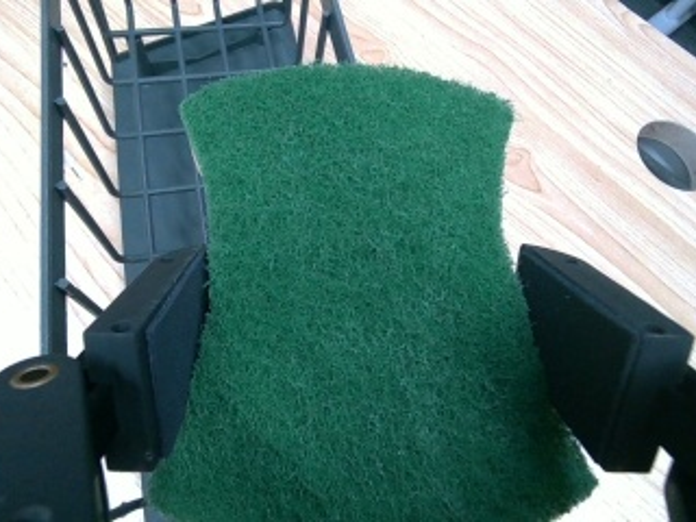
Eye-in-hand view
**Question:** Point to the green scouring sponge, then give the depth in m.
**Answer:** 353,272, 0.08m

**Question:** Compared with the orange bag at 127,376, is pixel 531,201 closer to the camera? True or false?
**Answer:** not visible

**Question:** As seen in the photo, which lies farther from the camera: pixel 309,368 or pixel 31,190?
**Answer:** pixel 31,190

